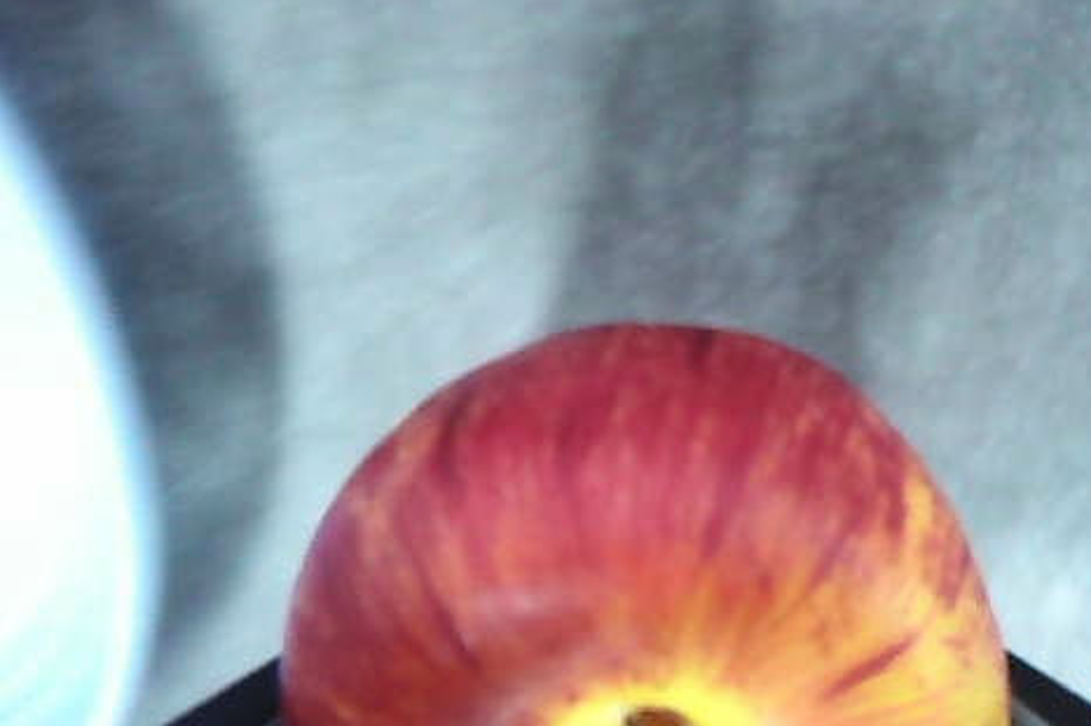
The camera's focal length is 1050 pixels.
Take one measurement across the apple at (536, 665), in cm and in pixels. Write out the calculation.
True span: about 6.2 cm
Opposite edges: (284, 665), (1003, 665)
Apparent span = 1003 - 284 = 719 px
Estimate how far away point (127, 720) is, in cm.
19.8
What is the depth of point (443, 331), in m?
0.15
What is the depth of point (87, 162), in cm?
15.3
